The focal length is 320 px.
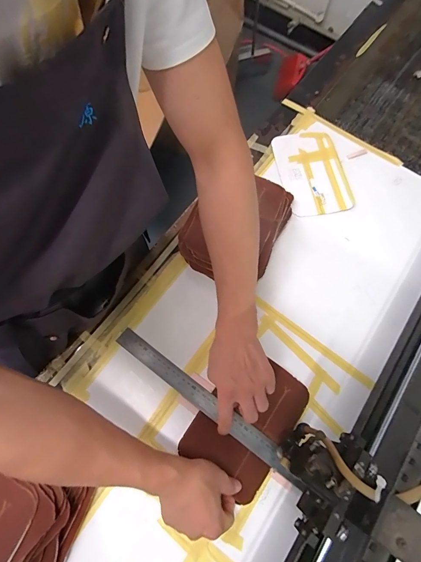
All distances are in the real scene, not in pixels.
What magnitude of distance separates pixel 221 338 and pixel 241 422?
0.493ft

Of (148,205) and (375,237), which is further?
(375,237)

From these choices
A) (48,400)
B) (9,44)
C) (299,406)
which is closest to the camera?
(9,44)

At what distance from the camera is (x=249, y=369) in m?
0.438

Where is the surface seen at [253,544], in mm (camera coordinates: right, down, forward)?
(58, 360, 434)

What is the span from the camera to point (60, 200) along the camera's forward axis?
0.268m

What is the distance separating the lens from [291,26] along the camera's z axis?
1647 mm

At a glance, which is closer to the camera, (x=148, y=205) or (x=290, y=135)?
(x=148, y=205)

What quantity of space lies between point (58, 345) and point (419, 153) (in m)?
0.791

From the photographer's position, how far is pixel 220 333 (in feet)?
1.424

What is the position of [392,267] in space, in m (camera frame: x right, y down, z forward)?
(0.332, -0.023, 0.591)

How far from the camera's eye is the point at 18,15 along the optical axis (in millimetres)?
178

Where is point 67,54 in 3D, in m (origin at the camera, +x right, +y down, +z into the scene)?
(-0.095, -0.150, 0.210)

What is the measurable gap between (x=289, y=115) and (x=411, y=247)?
14.90 inches

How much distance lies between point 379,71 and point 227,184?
25.52 inches

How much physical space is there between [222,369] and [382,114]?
66.1 centimetres

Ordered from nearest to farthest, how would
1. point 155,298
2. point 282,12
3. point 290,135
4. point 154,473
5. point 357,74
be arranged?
point 154,473
point 155,298
point 290,135
point 357,74
point 282,12

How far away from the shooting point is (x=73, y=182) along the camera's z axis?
0.882ft

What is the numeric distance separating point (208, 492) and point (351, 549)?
0.508 feet

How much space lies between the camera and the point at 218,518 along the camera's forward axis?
0.377 meters

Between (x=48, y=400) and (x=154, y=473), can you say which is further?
(x=154, y=473)

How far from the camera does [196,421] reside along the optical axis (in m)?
0.485

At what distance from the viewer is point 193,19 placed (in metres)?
0.263
